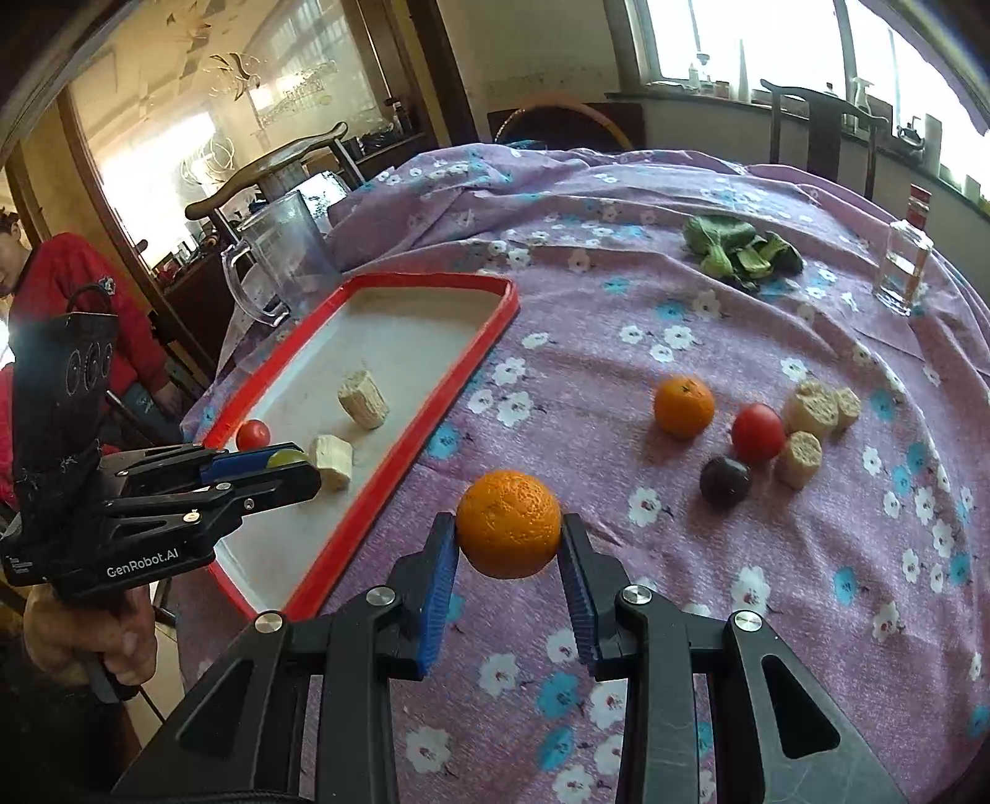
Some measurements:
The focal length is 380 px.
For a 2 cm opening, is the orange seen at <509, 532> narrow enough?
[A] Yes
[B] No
B
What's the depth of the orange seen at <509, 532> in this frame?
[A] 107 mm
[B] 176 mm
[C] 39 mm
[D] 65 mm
A
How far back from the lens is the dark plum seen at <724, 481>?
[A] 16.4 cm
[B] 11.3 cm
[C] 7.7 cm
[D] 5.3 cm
A
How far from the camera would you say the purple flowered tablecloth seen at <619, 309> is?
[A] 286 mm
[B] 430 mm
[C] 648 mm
A
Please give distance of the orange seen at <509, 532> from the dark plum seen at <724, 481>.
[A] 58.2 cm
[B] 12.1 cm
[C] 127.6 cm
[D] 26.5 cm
B
